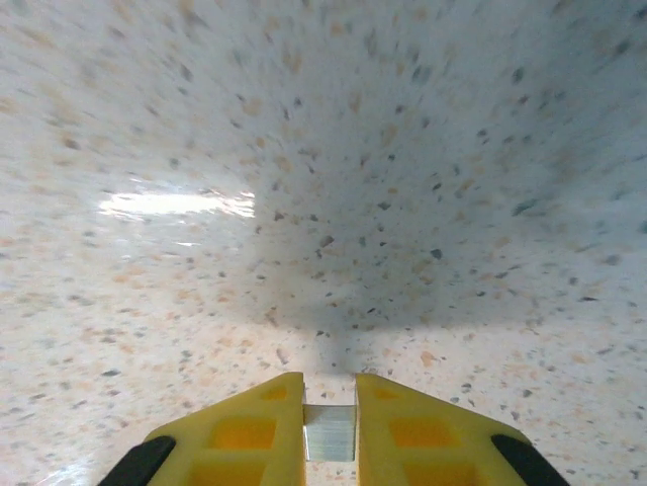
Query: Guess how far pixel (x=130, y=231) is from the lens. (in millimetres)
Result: Roughly 94 millimetres from the viewpoint.
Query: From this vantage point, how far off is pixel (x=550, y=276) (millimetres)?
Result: Estimated at 95 millimetres.
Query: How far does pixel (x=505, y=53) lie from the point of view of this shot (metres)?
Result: About 0.071 metres.
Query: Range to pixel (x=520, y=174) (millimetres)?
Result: Roughly 83 millimetres.
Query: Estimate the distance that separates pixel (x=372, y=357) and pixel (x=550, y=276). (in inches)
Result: Close to 2.0 inches.
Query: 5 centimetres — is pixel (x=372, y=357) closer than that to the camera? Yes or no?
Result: no
